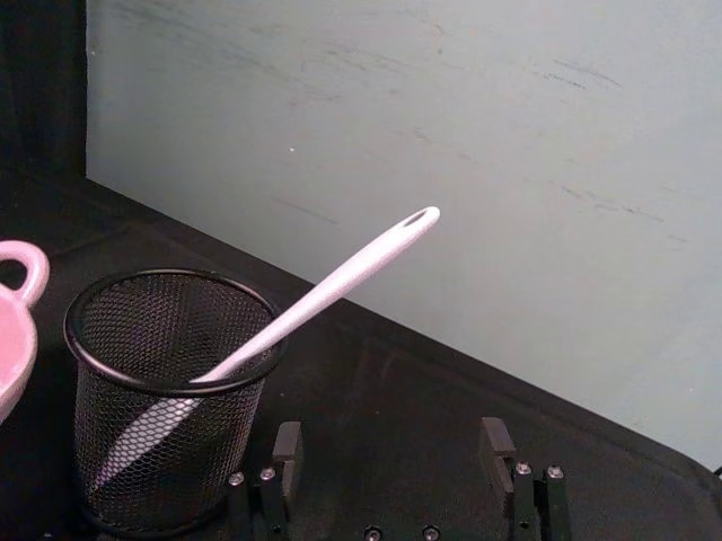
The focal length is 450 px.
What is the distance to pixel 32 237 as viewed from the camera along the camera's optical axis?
376mm

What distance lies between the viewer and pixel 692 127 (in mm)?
564

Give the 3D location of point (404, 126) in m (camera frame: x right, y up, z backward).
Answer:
(0.067, 0.219, -0.672)

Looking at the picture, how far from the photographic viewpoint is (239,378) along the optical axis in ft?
0.58

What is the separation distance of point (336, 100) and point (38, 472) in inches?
23.71

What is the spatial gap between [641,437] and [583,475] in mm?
102

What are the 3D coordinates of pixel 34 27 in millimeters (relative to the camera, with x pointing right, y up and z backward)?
(-531, 398, -719)

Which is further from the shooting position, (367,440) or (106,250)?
(106,250)

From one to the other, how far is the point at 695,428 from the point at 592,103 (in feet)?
1.77

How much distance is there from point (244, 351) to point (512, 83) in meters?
0.57

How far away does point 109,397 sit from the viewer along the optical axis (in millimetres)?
172

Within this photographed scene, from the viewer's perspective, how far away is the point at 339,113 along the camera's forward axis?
0.69 m

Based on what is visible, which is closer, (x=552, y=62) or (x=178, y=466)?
(x=178, y=466)

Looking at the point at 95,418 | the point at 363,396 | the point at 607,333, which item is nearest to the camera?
the point at 95,418

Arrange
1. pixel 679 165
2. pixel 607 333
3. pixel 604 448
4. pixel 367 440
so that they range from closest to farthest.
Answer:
pixel 367 440 → pixel 604 448 → pixel 679 165 → pixel 607 333

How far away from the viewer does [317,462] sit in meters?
0.28

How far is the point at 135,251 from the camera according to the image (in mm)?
405

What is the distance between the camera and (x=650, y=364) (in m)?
0.69

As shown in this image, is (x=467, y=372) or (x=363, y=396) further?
(x=467, y=372)

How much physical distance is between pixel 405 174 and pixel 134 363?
54.0 centimetres

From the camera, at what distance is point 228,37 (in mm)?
704

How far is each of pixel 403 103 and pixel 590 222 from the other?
0.33 metres

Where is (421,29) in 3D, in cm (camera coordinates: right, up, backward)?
(8.6, 33.9, -61.7)
